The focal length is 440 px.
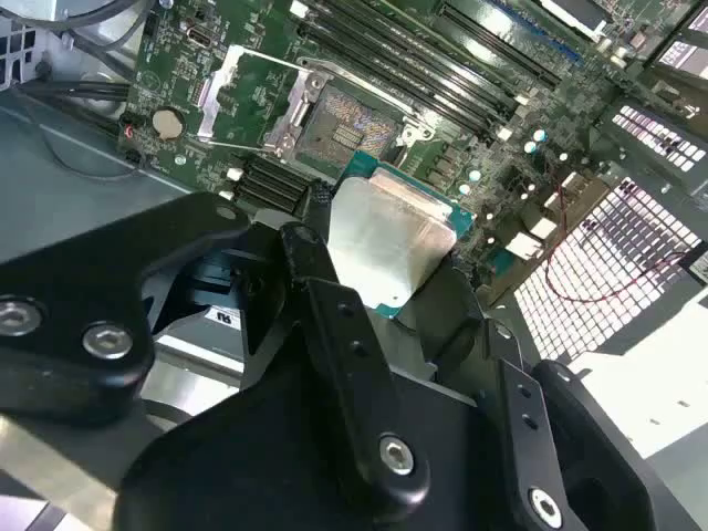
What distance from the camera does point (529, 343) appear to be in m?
0.299

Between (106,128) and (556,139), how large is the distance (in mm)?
325

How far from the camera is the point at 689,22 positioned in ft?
0.814

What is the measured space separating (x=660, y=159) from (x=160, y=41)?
303mm

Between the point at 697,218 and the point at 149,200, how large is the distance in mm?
327

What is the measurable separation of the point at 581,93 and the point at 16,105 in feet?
1.245

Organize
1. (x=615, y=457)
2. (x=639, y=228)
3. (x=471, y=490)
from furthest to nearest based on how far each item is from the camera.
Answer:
(x=639, y=228)
(x=615, y=457)
(x=471, y=490)

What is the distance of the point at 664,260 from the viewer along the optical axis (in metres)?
0.231

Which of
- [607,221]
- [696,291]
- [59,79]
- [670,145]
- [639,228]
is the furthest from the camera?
[59,79]

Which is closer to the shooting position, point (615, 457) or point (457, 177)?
point (615, 457)

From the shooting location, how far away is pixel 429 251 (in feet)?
0.484

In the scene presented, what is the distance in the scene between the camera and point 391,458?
0.061 metres

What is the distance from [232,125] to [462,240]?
0.641ft

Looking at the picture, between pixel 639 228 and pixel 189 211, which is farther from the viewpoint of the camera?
pixel 639 228

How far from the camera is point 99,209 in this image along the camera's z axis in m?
0.270

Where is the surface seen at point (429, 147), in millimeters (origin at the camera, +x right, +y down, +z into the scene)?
(55, -82, 310)

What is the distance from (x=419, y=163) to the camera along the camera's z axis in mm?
316

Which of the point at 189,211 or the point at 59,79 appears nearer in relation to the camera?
the point at 189,211

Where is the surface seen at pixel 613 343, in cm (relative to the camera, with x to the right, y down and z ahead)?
(13.7, 4.2, 22.9)

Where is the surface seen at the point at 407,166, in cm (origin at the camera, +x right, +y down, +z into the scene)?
(4.0, -7.0, 31.8)

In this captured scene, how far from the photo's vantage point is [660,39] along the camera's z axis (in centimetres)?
25.5

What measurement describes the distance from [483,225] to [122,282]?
0.311 meters

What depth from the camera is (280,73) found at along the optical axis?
0.932 feet
